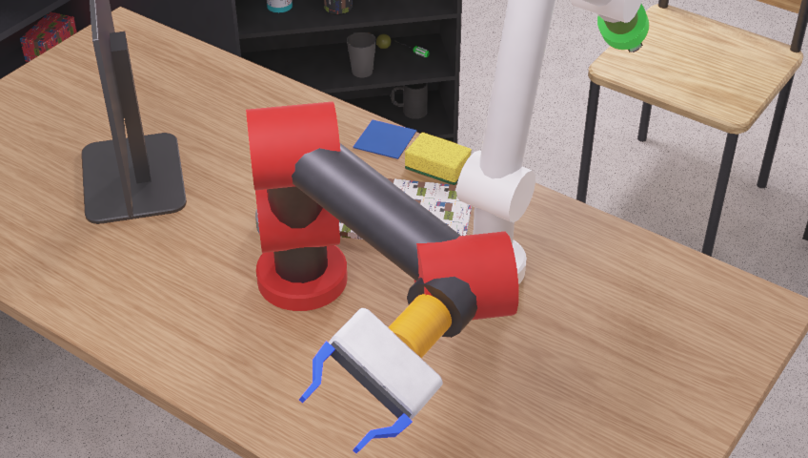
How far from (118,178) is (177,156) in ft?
0.367

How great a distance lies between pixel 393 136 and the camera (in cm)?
221.5

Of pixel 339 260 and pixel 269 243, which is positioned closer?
pixel 269 243

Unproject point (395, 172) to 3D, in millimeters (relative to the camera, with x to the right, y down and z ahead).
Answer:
(-14, -99, 2144)

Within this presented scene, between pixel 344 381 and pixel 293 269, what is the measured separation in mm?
198

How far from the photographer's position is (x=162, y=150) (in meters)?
2.176

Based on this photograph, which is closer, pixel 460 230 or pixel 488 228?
pixel 488 228

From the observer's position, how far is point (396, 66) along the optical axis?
3261 mm

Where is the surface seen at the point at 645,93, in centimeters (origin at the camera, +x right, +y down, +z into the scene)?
(60.4, -33.9, 305.5)

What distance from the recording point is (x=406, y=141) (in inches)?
86.77

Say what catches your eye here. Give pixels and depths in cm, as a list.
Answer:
- tile (385, 139): 220.8 cm

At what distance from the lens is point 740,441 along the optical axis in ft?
9.235

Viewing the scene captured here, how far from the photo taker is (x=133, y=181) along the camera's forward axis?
2.111m

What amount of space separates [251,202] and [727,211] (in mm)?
1770

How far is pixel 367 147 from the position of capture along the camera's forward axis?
2.192 meters

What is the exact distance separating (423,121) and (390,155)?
4.045 feet

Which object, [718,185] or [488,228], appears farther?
[718,185]

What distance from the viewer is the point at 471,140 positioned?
3.661 m
